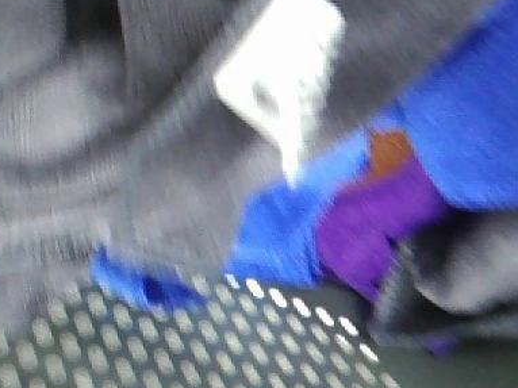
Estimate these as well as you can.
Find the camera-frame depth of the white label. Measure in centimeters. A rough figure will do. 11 cm
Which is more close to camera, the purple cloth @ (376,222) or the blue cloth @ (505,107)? The blue cloth
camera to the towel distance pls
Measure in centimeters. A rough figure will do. 17 cm
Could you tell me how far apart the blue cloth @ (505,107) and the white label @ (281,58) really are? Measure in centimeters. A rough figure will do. 8 cm
